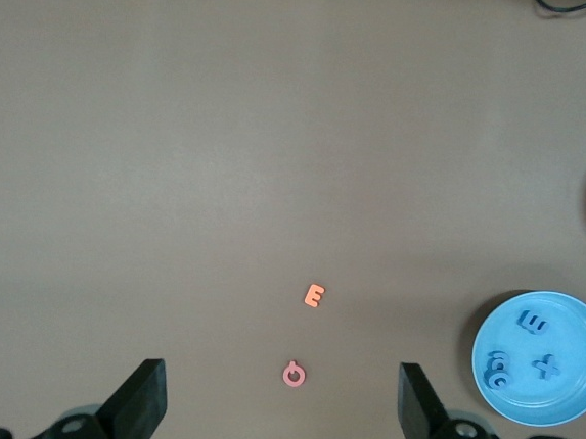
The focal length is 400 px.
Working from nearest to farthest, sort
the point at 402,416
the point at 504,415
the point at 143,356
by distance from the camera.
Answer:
the point at 402,416
the point at 504,415
the point at 143,356

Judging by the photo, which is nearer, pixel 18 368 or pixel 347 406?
pixel 347 406

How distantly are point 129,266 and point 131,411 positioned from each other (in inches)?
20.96

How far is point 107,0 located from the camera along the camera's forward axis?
0.609m

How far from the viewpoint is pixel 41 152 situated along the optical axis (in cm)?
62.1

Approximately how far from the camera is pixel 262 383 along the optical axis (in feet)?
1.970

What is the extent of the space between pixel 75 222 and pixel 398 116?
0.515 meters

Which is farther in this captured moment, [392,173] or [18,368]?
[18,368]

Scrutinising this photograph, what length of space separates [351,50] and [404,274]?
1.110 ft

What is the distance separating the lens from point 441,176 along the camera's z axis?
575 mm

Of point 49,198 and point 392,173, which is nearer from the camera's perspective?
point 392,173

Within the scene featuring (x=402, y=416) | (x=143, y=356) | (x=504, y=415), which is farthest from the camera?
(x=143, y=356)

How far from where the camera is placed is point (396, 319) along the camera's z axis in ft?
1.913

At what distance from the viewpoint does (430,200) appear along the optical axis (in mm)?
577

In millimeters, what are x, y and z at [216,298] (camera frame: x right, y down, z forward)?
(-116, 121, 604)

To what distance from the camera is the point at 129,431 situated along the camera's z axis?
0.394 ft

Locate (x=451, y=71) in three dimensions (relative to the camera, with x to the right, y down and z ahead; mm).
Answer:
(231, -215, 572)

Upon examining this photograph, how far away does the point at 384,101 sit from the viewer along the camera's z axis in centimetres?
58.0

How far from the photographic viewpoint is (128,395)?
122 millimetres

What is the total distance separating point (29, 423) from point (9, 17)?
2.063ft

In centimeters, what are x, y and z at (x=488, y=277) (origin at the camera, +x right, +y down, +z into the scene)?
(29.0, 8.5, 57.2)

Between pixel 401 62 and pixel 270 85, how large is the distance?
0.637 feet

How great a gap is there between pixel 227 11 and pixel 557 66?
19.19 inches
